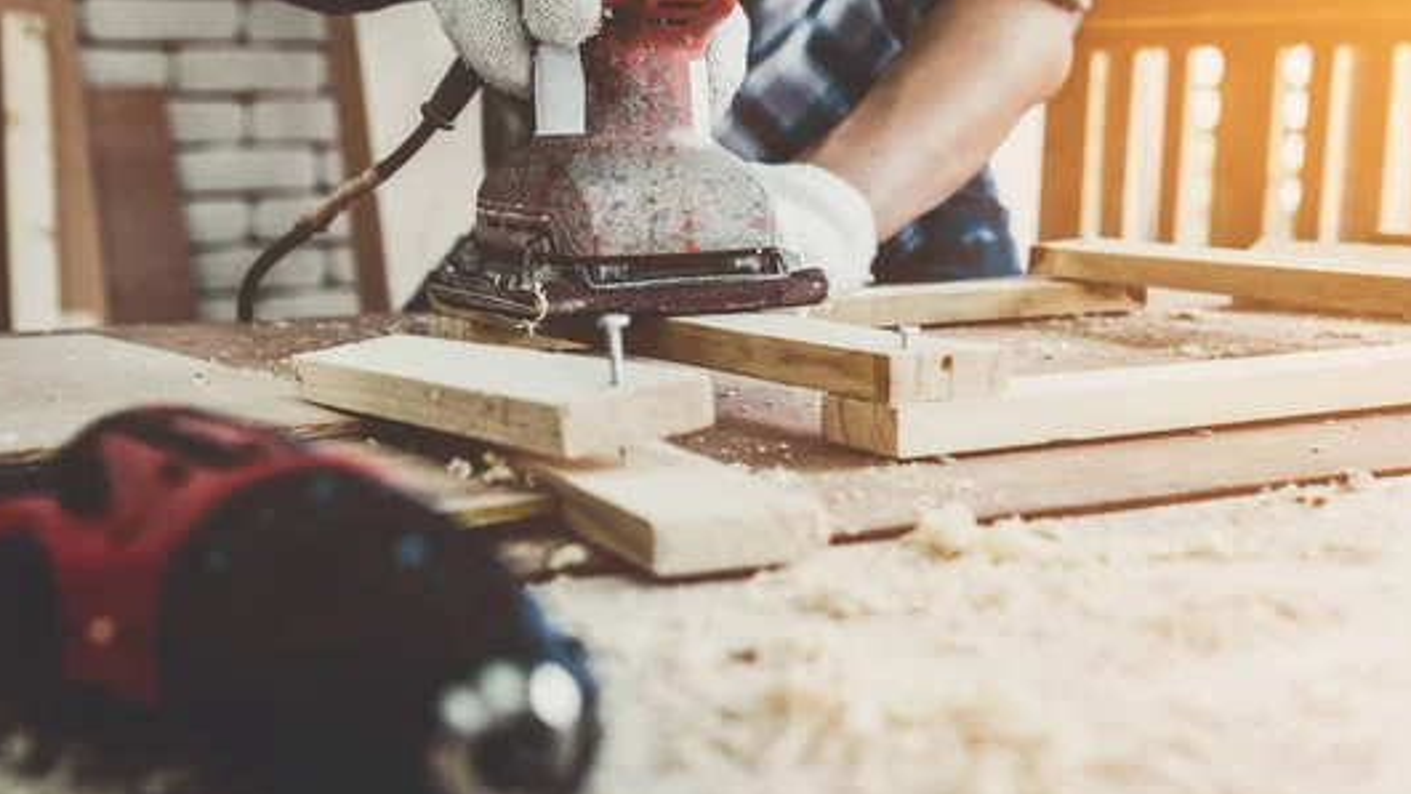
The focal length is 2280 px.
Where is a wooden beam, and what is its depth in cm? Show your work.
Position in the image: (507, 395)
Opposite edges: (294, 369), (709, 416)
Apparent size = sqrt((709 - 294)^2 + (416 - 369)^2) = 418 px
True size ≈ 12.2 cm
Distance = focal length * true size / apparent size = 2280 * 12.2 / 418 = 66.5 cm
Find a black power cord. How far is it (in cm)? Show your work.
Position in the image: (366, 179)
Opposite edges: (238, 299), (475, 75)
Apparent size = sqrt((475 - 238)^2 + (299 - 75)^2) = 326 px
True size ≈ 13.3 cm
Distance = focal length * true size / apparent size = 2280 * 13.3 / 326 = 93.0 cm
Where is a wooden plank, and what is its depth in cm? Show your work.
Position in the image: (800, 353)
Opposite edges: (432, 321), (1007, 374)
Apparent size = sqrt((1007 - 432)^2 + (374 - 321)^2) = 577 px
True size ≈ 18.7 cm
Distance = focal length * true size / apparent size = 2280 * 18.7 / 577 = 73.9 cm
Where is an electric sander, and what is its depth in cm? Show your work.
Position in the image: (605, 177)
Opposite edges: (238, 315), (712, 113)
Apparent size = sqrt((712 - 238)^2 + (315 - 113)^2) = 515 px
True size ≈ 18.7 cm
Distance = focal length * true size / apparent size = 2280 * 18.7 / 515 = 82.8 cm
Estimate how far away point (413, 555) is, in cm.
48.9
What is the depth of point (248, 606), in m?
0.48
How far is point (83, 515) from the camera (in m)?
0.51
